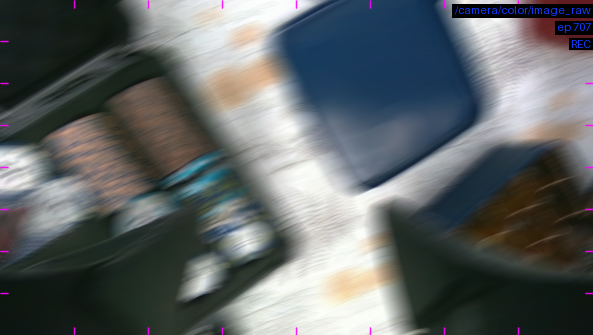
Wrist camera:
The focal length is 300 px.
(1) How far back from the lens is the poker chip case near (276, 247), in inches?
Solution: About 10.2 in.
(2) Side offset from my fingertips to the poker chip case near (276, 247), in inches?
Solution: Left: 0.6 in.
